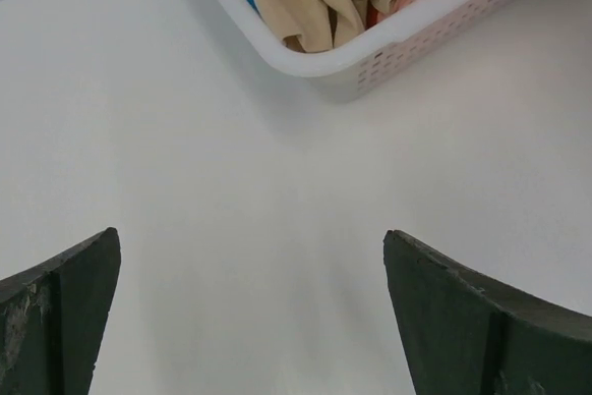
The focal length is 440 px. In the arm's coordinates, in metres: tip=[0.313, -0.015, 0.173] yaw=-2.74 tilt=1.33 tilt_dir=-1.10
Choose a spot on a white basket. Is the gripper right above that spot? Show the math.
White basket: at (400, 31)
Where the gripper would land: (326, 313)
Error right in the picture ~ 0.064 m
Error up in the picture ~ 0.123 m
Picture right, in the arm's axes = (cos(yaw), sin(yaw)) = (cos(-2.74), sin(-2.74)) = (-0.920, -0.391)
Picture up, in the arm's axes = (-sin(yaw), cos(yaw)) = (0.391, -0.920)
Move = error right * picture right + error up * picture up = 0.064 * (-0.920, -0.391) + 0.123 * (0.391, -0.920) = (-0.011, -0.138) m
New position = tip + move = (0.313, -0.015) + (-0.011, -0.138) = (0.302, -0.153) m
Distance to move = sqrt((-0.011)**2 + (-0.138)**2) = 0.138 m
Lined up (within 0.02 m)? 0.138 >= 0.02, so no
